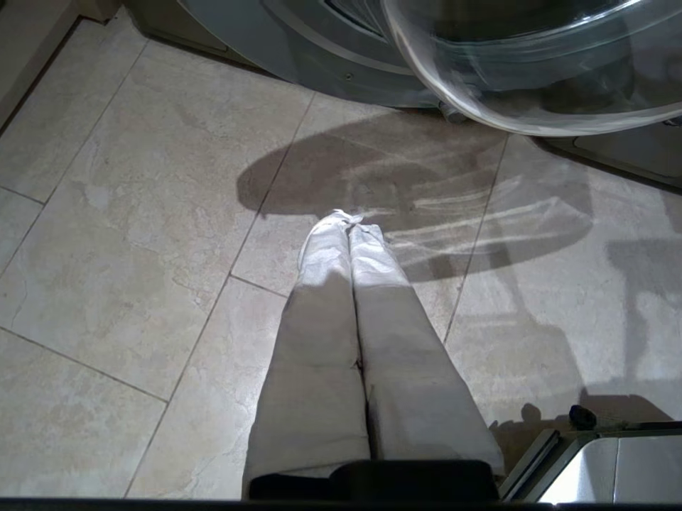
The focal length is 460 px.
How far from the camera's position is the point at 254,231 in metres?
0.726

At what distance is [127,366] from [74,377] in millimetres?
80

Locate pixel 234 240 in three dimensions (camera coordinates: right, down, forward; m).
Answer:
(-0.171, -0.024, 0.720)

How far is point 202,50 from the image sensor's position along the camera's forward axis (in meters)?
0.822

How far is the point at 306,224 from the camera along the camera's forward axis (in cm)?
73.7

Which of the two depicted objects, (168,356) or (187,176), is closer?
(168,356)

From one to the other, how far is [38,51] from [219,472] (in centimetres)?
78.3

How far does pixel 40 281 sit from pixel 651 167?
3.147ft

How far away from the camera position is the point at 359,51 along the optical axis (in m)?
0.353

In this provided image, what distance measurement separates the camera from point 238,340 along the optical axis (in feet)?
2.201

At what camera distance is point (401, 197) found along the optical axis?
29.78 inches

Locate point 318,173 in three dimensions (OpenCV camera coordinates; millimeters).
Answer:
(-39, -134, 763)

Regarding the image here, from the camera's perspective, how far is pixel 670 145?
0.686m

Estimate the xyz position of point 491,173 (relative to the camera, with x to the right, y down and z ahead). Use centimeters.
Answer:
(24.3, -13.3, 77.7)

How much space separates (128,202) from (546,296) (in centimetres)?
67.3

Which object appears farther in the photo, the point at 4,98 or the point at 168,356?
the point at 4,98

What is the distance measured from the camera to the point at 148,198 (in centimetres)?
73.8

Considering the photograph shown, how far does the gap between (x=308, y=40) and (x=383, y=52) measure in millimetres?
61

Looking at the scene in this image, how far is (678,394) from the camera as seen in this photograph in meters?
0.676

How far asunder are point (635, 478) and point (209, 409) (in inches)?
19.41
